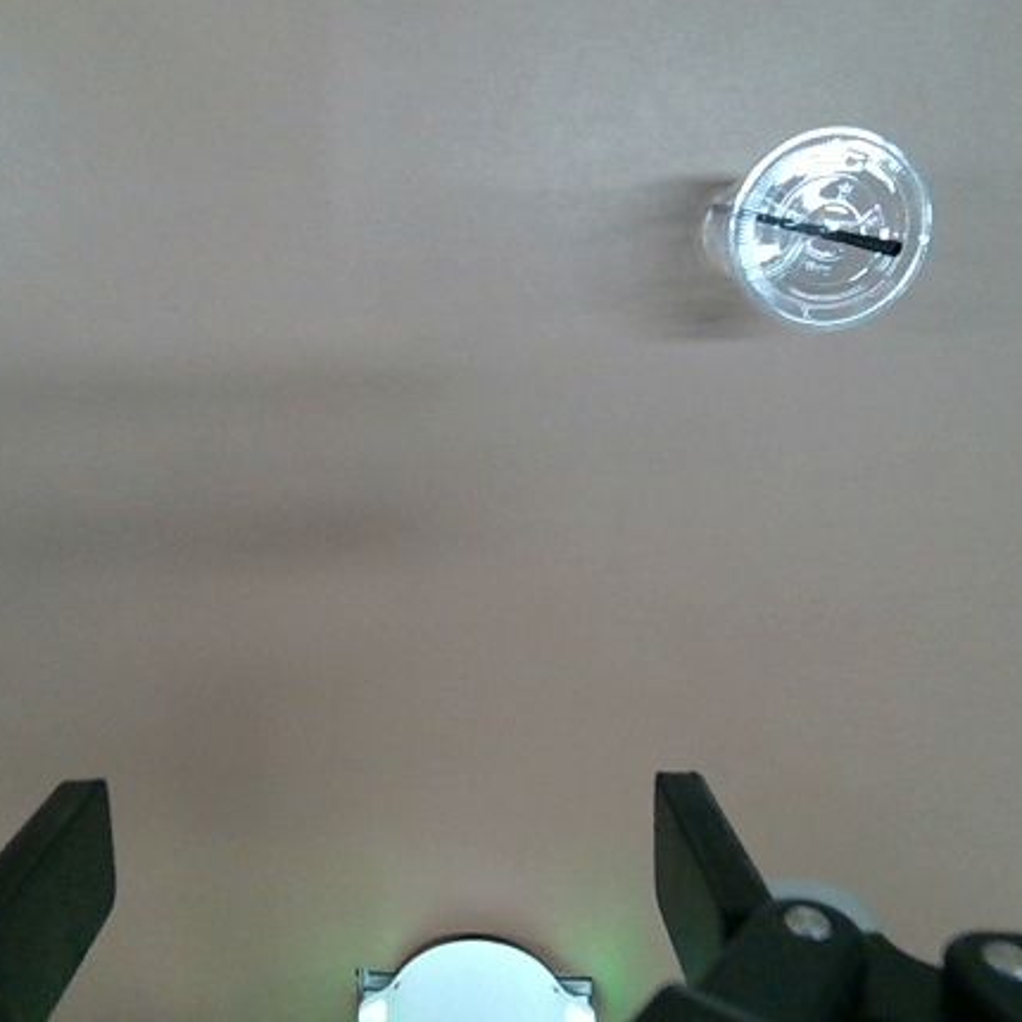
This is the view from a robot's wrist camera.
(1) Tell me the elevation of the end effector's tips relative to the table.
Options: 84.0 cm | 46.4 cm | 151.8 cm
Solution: 46.4 cm
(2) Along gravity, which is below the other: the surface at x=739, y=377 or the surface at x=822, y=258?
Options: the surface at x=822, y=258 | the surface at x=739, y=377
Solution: the surface at x=739, y=377
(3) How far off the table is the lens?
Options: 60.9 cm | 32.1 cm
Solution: 60.9 cm
